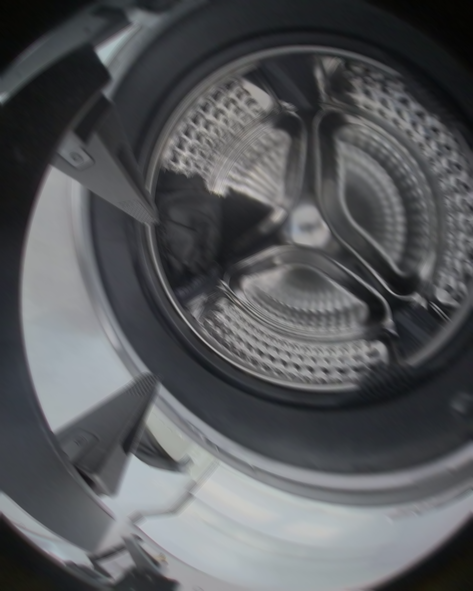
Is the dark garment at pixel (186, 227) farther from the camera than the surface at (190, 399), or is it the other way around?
The dark garment at pixel (186, 227).
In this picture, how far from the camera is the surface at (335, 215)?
23.3 centimetres.
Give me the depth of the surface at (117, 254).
15.2 centimetres.
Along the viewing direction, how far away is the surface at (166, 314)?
18.7 centimetres.
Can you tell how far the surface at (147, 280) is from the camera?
18.2 centimetres.
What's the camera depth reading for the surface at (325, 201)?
23.5 centimetres.
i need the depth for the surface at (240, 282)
38.9 centimetres.
